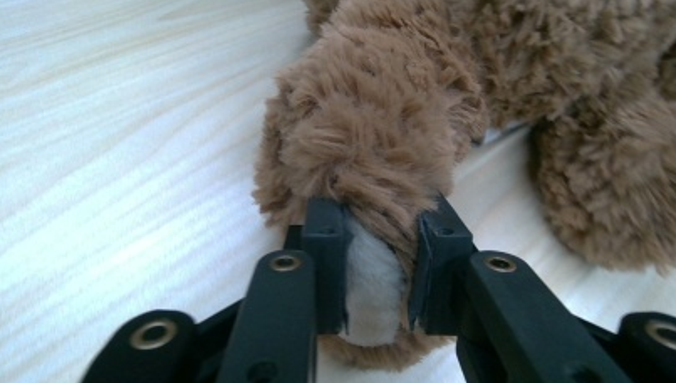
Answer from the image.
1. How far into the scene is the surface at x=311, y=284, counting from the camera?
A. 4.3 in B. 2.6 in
B.
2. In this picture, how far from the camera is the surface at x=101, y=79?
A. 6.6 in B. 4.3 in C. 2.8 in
A.
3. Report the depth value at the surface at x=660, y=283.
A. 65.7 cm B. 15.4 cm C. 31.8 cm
B.
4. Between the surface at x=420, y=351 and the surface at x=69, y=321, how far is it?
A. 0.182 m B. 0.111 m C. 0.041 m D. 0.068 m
B.
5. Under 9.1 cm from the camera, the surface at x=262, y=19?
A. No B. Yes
A.
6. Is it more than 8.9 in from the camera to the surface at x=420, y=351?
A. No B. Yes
A.
